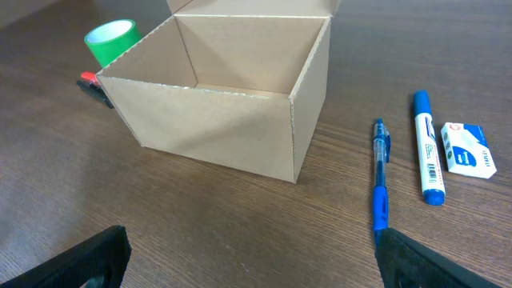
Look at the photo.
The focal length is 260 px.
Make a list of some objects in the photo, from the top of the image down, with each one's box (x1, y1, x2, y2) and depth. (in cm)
- cardboard box: [98, 0, 339, 182], 36.1 cm
- green tape roll: [84, 19, 142, 67], 42.2 cm
- red and black tool: [76, 72, 114, 109], 40.9 cm
- blue and white marker: [414, 90, 446, 206], 21.1 cm
- blue pen: [373, 118, 391, 246], 25.9 cm
- small blue white box: [442, 122, 497, 178], 22.7 cm

